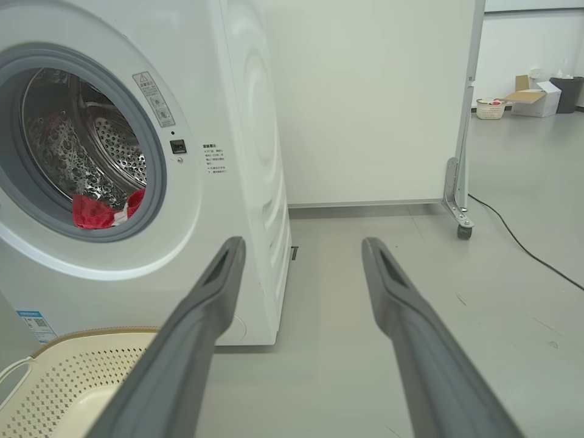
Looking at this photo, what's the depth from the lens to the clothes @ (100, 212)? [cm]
61 cm
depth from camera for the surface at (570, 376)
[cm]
54 cm
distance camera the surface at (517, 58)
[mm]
2560 mm
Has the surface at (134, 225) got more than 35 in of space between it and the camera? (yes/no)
no
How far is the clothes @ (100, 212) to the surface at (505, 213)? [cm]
130 cm
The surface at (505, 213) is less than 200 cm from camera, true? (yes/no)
yes
